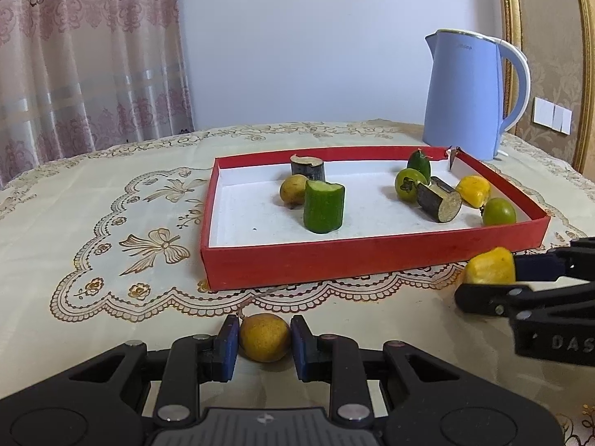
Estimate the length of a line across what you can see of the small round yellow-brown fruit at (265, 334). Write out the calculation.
Real size: about 2.5 cm
Opposite edges: (265, 312), (265, 363)
Apparent size = 363 - 312 = 51 px
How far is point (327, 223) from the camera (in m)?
0.24
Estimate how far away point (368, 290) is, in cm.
19.7
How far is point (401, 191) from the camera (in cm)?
28.4
